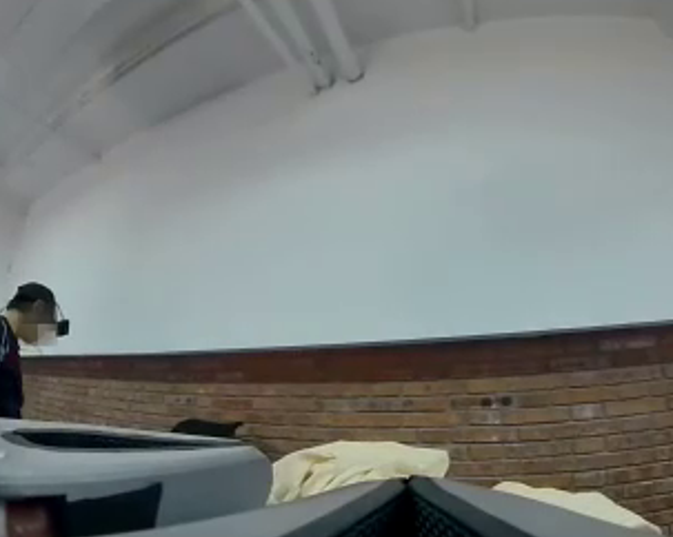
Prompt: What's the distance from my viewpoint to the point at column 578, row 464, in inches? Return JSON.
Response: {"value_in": 32.3}

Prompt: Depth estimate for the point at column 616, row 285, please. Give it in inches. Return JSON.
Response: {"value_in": 33.9}

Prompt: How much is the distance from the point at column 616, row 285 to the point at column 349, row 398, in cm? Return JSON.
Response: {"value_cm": 107.1}

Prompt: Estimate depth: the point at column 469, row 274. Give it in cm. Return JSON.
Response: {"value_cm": 109.1}

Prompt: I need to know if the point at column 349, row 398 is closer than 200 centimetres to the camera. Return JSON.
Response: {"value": true}

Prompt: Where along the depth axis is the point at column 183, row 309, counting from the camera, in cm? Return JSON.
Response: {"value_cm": 161.0}

